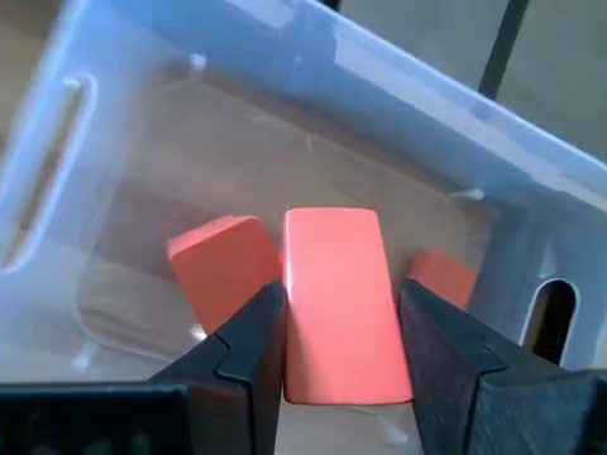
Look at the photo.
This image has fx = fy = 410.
> Is the red bar at (333, 272) more distant from the camera than 5 centimetres? Yes or no?
yes
> Tell me how far it is between the spot at pixel (209, 135) and the red bar at (333, 272). Give it in centimeters. No need to be exact. Don't use digits.
eleven centimetres
> Is the spot at pixel (209, 135) at less than 30 centimetres from the camera? Yes or no?
yes
